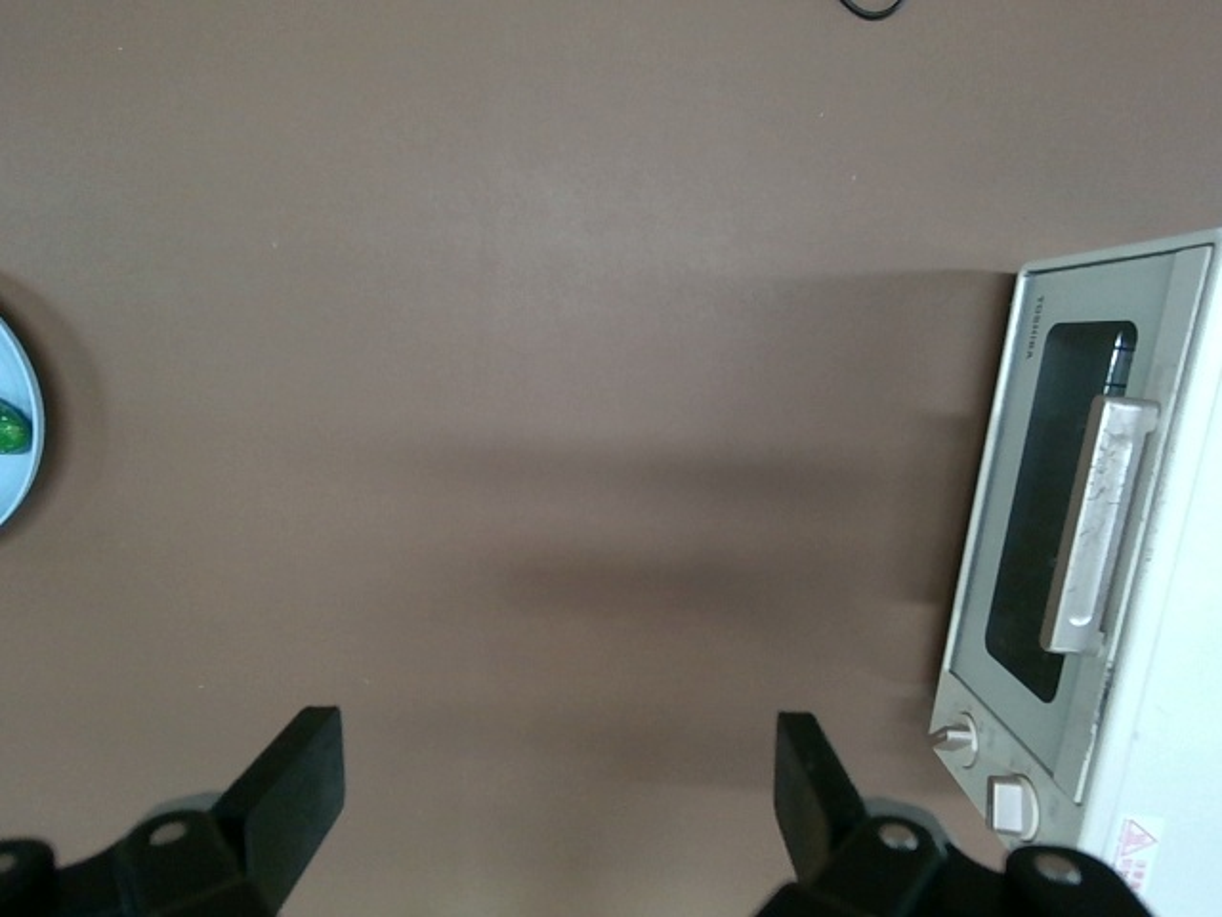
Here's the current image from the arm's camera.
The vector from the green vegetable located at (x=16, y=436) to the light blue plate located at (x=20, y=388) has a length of 36 millimeters.
